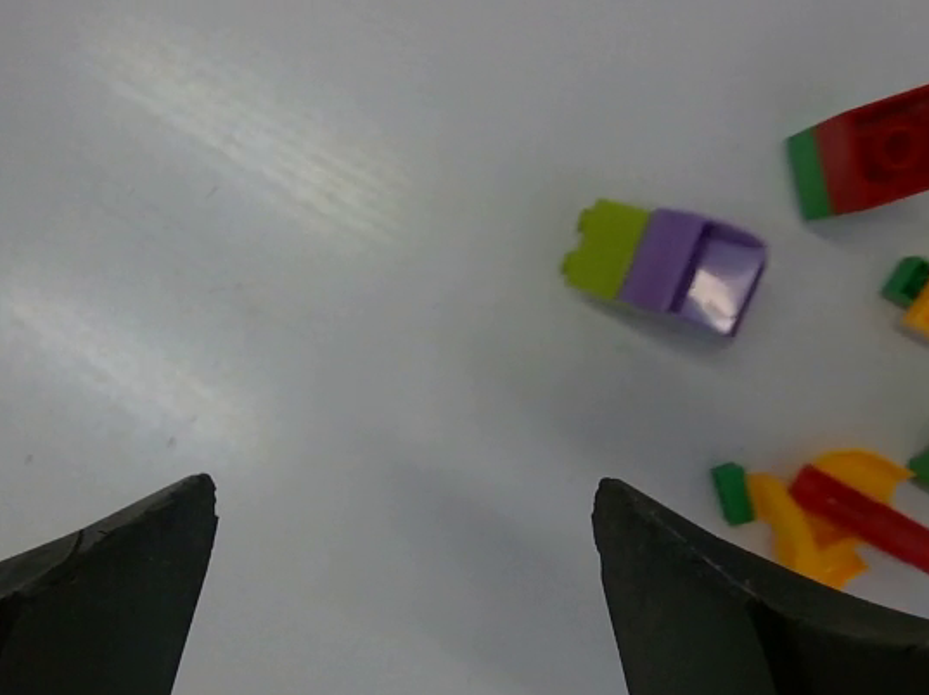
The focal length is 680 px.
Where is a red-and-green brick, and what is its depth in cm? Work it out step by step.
Pixel: (874, 149)
Endpoints: (860, 107), (890, 203)
Apparent size = √((890 - 860)² + (203 - 107)²) = 101 px
Real size ≈ 3.2 cm
Distance = focal length × real size / apparent size = 680 × 3.2 / 101 = 21.5 cm
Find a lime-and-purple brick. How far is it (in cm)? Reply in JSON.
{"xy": [666, 265], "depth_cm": 21.4}
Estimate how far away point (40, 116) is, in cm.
26.1
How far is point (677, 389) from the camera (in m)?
0.269
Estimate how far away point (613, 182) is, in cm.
25.7
